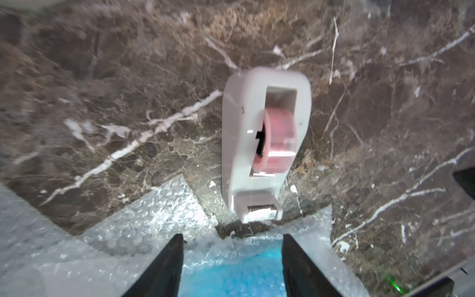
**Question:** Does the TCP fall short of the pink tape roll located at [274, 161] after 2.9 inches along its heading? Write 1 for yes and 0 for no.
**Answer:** 0

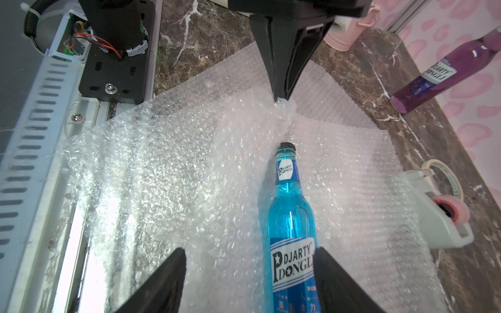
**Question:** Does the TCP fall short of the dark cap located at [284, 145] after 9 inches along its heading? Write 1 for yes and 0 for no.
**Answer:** 0

